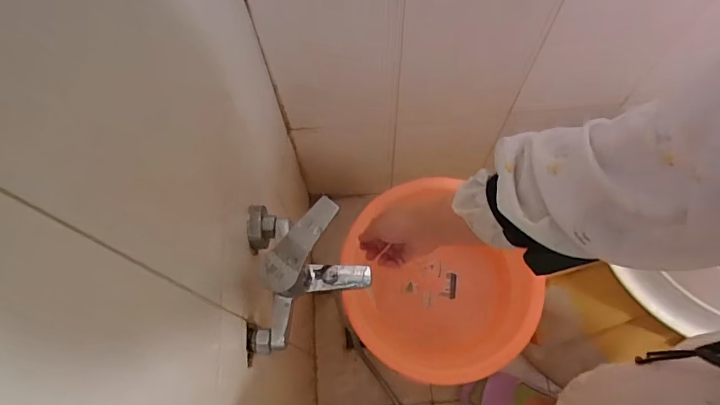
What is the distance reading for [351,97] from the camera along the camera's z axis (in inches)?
34.35

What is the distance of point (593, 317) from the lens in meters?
0.894

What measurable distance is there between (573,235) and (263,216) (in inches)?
15.01

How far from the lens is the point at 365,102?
2.911ft

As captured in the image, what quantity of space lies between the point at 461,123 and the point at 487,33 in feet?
0.721

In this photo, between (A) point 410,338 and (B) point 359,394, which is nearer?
(A) point 410,338

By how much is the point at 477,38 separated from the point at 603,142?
50.3 centimetres

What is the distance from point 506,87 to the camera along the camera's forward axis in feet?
2.833

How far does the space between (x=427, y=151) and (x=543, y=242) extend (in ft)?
2.149

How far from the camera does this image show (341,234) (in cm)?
117.3

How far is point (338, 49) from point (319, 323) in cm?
66.5

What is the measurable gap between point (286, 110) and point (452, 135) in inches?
14.01

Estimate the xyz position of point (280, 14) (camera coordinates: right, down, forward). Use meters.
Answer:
(-0.121, -0.289, 0.686)

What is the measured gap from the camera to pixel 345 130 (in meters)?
0.948

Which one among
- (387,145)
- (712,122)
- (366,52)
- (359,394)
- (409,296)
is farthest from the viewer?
(359,394)

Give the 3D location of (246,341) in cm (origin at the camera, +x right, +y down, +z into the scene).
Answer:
(-13.4, 16.5, 52.9)

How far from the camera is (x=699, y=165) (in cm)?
25.1

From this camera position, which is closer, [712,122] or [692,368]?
[712,122]

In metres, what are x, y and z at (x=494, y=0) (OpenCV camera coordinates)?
(0.206, -0.310, 0.686)

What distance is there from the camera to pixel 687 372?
451mm

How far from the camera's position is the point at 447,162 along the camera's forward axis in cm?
102.7

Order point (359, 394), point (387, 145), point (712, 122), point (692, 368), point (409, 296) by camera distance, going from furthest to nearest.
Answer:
point (359, 394) > point (387, 145) > point (409, 296) > point (692, 368) > point (712, 122)
